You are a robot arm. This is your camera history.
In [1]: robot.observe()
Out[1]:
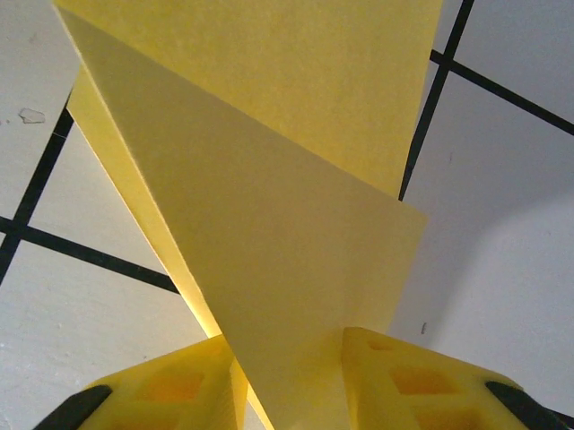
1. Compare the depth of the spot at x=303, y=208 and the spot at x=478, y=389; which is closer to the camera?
The spot at x=478, y=389.
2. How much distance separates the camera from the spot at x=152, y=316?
10.2 cm.
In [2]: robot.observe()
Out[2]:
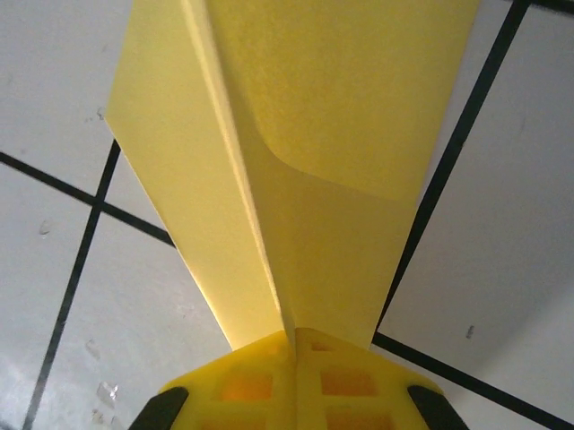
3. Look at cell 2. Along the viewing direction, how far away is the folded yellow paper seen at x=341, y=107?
10.1 cm.
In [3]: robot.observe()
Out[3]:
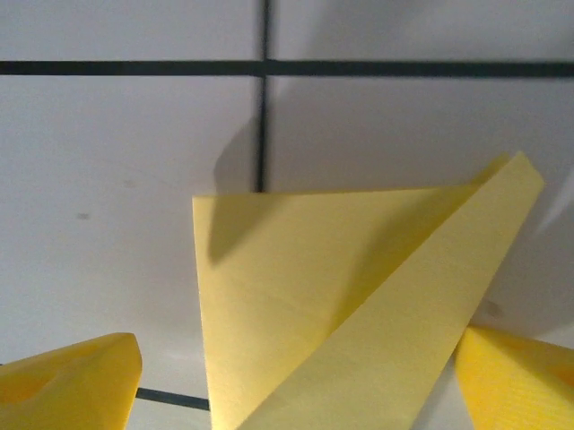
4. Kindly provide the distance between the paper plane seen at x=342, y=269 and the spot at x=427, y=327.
2.5 cm.
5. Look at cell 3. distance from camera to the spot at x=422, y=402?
9.2 cm.
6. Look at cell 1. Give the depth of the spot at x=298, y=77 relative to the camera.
10.4 cm.
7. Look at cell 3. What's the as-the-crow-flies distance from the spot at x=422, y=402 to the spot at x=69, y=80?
13.3 cm.
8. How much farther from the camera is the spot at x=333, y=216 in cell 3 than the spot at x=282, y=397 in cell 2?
3.3 cm.
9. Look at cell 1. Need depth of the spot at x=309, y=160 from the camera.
9.7 cm.
